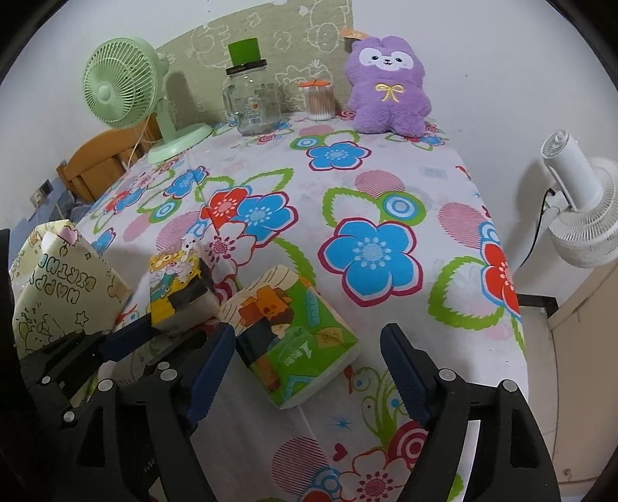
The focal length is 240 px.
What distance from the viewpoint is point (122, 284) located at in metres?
0.172

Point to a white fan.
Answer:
(579,209)

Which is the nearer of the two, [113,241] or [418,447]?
[418,447]

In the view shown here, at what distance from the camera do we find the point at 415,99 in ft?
0.902

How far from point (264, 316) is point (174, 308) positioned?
0.067 metres

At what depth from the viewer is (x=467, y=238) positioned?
0.175 meters

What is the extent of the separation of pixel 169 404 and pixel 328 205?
203 mm

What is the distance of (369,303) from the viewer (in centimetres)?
15.3

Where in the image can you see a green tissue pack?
(297,332)

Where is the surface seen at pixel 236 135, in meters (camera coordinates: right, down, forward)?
(-0.141, -0.256, 0.409)

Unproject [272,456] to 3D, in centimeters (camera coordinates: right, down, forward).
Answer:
(-1.9, 10.6, 9.9)

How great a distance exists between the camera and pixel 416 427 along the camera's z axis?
9.8 cm

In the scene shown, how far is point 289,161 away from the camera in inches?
11.44

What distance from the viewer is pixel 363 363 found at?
0.129 m

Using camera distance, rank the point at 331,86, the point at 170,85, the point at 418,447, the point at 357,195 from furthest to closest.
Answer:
the point at 170,85, the point at 331,86, the point at 357,195, the point at 418,447

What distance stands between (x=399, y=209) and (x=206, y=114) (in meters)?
0.566

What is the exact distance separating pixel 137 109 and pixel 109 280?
1.217 feet

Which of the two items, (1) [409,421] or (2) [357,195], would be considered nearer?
(1) [409,421]

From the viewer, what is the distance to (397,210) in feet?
0.677
